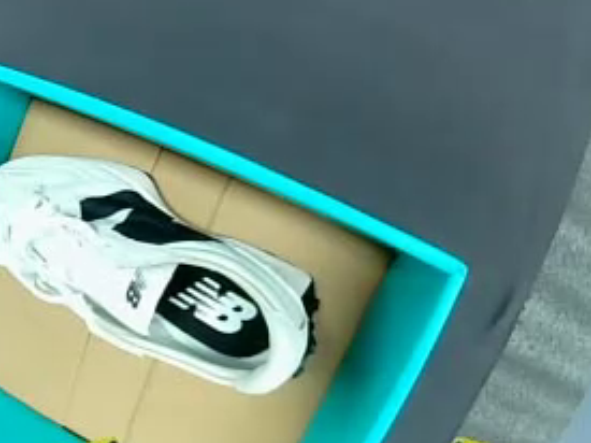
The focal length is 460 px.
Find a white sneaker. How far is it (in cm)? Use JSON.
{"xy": [84, 231], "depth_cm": 26.7}
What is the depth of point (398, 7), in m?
0.34
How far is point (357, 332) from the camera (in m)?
0.37
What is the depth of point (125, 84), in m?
0.35
